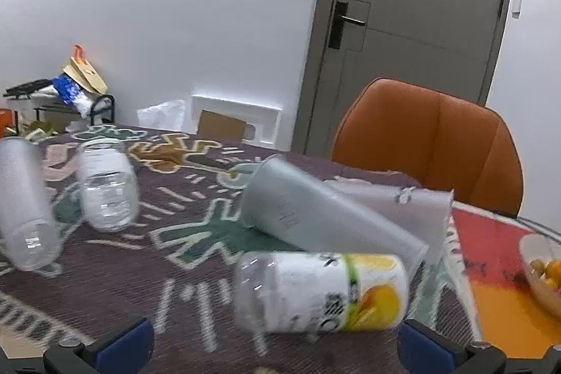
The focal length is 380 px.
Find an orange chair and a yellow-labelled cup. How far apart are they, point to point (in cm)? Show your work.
Orange chair: pixel (432, 147), depth ~ 83.9 cm
Yellow-labelled cup: pixel (323, 291), depth ~ 26.5 cm
Difference in the image plane ~ 41.5 cm
Depth difference = 83.9 - 26.5 = 57.4 cm
Straight-line distance = sqrt(difference in the image plane**2 + depth difference**2) = sqrt(41.5**2 + 57.4**2) = 70.8 cm
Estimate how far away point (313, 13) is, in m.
1.532
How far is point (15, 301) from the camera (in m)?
0.265
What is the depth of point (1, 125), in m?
1.946
